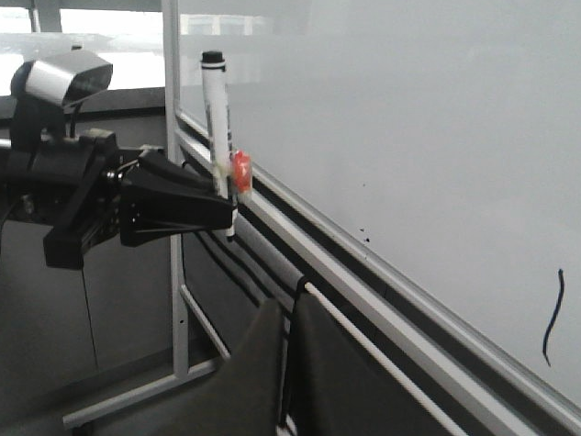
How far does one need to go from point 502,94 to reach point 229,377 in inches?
11.28

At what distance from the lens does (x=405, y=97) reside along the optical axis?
0.365 meters

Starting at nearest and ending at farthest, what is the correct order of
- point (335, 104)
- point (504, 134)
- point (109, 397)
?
point (504, 134) → point (335, 104) → point (109, 397)

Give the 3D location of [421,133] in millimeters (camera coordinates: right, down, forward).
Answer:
(105, -68, 358)

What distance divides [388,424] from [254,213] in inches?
22.35

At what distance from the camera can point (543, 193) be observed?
28.8cm

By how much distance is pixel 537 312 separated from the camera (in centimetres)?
31.0

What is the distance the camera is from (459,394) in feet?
1.236

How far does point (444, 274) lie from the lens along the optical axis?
369 millimetres

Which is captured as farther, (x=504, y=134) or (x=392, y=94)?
(x=392, y=94)

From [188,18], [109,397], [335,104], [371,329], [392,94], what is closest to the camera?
[392,94]

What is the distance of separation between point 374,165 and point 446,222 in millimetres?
87

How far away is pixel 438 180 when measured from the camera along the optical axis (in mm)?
354

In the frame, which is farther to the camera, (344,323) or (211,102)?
(344,323)

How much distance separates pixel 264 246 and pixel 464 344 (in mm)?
312

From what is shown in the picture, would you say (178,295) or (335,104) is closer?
(335,104)

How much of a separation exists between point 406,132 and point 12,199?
291mm

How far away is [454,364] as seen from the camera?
39.0 cm

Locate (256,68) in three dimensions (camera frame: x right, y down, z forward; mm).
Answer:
(-41, -182, 543)

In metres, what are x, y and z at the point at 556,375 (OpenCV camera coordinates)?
(0.180, 0.106, 0.307)

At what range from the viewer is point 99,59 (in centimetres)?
30.2

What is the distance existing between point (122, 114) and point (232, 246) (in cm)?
32.5

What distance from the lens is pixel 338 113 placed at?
1.433 ft
